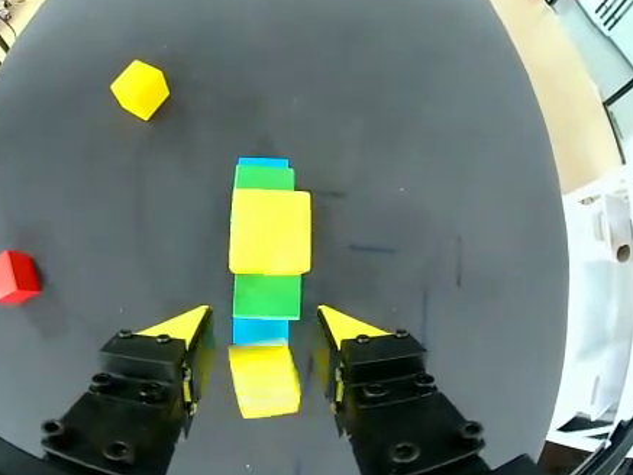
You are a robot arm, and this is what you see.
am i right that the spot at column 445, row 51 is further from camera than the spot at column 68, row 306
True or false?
true
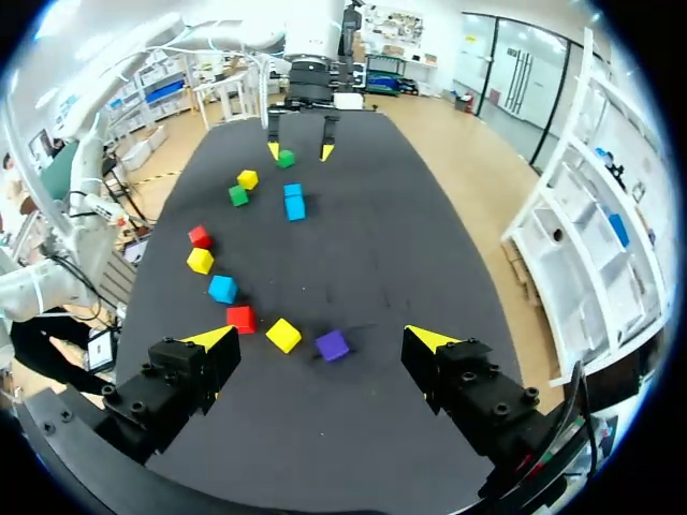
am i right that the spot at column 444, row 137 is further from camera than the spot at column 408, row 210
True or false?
true
